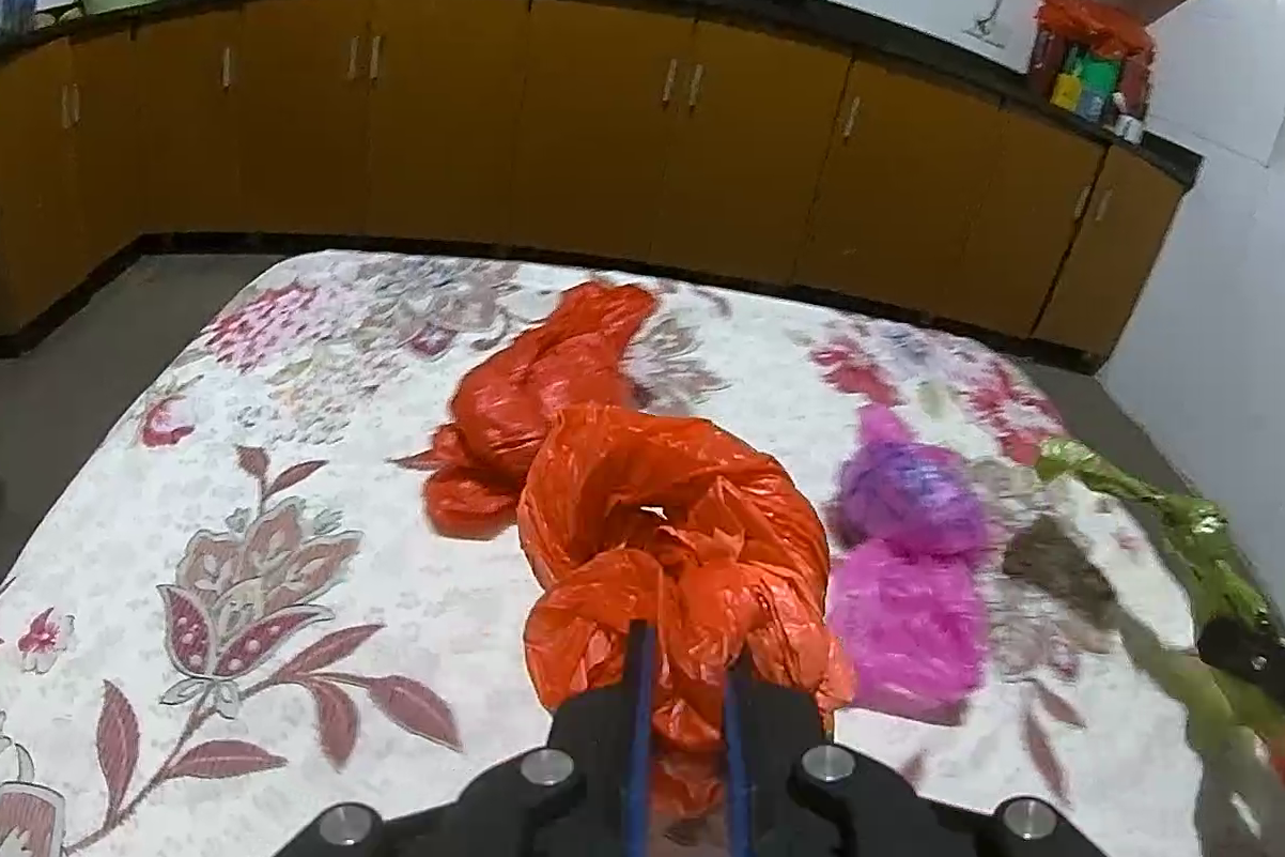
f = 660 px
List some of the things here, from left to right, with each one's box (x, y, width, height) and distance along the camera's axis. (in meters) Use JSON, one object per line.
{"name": "wooden cabinet", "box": [135, 11, 107, 221], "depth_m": 1.152}
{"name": "wooden cabinet", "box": [649, 21, 201, 263], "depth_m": 1.363}
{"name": "wooden cabinet", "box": [794, 61, 207, 255], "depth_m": 1.440}
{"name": "pink plastic bag", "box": [827, 539, 160, 185], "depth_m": 0.202}
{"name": "pink plastic bag", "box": [838, 404, 150, 153], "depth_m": 0.232}
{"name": "wooden cabinet", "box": [932, 110, 173, 227], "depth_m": 1.472}
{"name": "wooden cabinet", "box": [1033, 150, 150, 206], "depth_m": 1.553}

